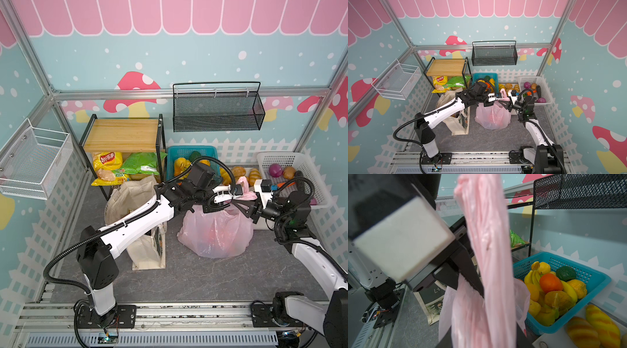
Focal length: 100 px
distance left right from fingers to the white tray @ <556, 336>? right by 8.6 inches
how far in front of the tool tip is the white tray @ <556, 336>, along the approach 3.9 inches
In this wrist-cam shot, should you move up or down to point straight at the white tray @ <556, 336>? down
